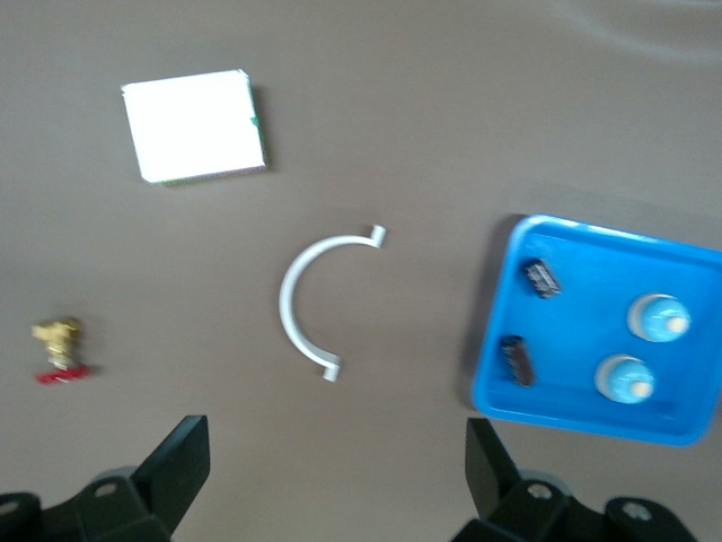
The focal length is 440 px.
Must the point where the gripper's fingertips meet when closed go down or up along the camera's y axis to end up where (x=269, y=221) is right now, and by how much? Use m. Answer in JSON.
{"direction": "up", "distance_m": 0.127}

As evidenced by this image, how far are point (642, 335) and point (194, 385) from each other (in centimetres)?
58.6

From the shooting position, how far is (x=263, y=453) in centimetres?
57.5

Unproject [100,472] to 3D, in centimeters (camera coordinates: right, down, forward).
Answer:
(-34.3, 25.6, 56.4)

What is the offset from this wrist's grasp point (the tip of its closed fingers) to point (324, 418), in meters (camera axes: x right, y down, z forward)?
(-0.043, 0.125, 0.409)

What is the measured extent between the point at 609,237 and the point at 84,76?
2.108ft

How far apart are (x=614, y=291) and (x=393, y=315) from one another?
0.295 m

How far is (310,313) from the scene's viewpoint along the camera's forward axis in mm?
549

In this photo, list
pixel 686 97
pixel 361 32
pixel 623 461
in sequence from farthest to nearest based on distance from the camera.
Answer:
pixel 623 461 → pixel 686 97 → pixel 361 32

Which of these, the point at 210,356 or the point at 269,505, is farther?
the point at 269,505

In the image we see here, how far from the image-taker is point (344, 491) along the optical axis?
593 mm

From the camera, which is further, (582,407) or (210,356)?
(582,407)

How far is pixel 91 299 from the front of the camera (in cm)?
52.8

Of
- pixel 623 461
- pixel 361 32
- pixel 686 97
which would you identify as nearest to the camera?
pixel 361 32

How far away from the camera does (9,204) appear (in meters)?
0.504

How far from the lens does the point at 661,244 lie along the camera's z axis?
538mm

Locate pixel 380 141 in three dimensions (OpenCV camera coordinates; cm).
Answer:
(1.9, -16.0, 52.2)

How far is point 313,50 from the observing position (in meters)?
0.500

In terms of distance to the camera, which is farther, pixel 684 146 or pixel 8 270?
pixel 684 146

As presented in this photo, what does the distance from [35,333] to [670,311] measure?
79.1 cm

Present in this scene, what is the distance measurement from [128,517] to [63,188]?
1.755ft

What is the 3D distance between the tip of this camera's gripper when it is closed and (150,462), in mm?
68

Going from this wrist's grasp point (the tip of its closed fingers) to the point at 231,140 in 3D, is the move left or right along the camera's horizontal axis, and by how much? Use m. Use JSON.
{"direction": "left", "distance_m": 0.134}

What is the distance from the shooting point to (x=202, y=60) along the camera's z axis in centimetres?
49.3

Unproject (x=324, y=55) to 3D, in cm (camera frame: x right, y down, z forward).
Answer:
(-4.6, -25.4, 50.2)

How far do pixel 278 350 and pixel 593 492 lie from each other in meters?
0.496

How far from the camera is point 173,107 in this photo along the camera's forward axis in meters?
0.462
